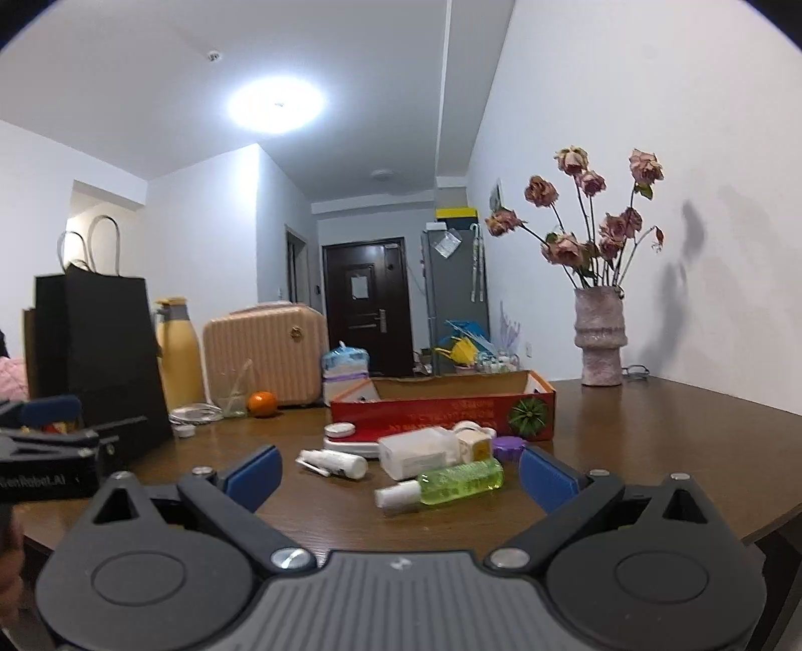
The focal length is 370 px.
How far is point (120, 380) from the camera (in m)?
0.487
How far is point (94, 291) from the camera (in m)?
0.440
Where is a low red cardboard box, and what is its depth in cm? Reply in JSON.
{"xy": [441, 411], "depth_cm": 51.2}
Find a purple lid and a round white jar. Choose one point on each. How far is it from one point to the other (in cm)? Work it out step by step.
Purple lid: at (509, 445), depth ≈ 44.5 cm
Round white jar: at (340, 429), depth ≈ 50.4 cm
Offset across the image ≈ 22.0 cm
Depth offset = 50.4 - 44.5 = 5.9 cm
Distance = √(offset across the image² + depth offset²) = √(22.0² + 5.9²) = 22.8 cm
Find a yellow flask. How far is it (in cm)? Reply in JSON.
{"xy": [175, 350], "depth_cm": 82.6}
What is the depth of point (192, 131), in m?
2.283
